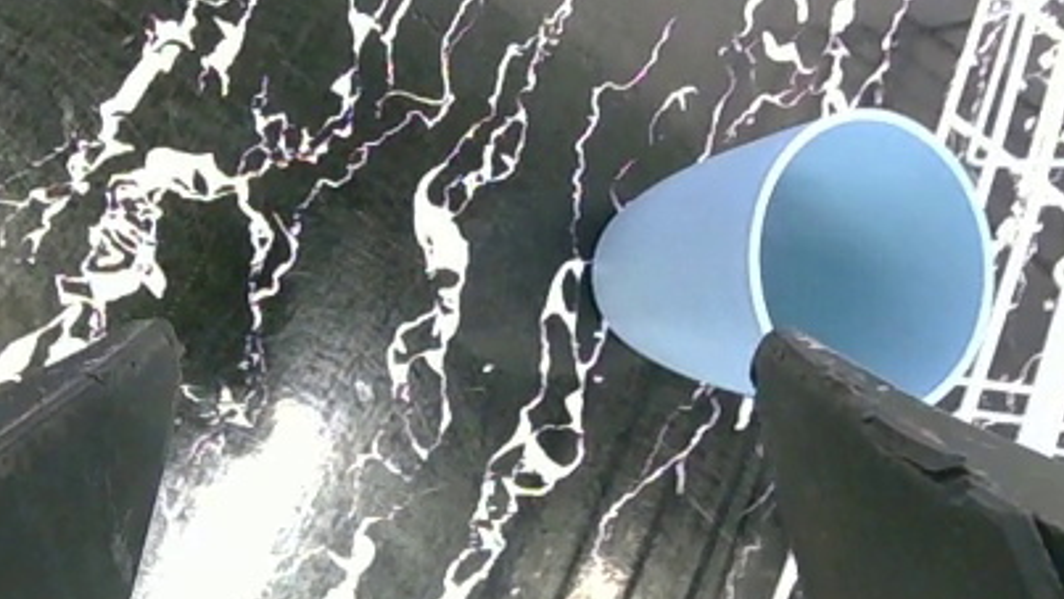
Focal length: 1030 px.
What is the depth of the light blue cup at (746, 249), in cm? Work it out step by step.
Physical size ~ 11.6 cm
Opposite edges: (598, 245), (991, 257)
Apparent size = sqrt((991 - 598)**2 + (257 - 245)**2) = 393 px
Depth = focal length * physical size / apparent size = 1030 * 11.6 / 393 = 30.4 cm
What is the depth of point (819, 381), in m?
0.122
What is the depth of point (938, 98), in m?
0.408
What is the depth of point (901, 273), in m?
0.293
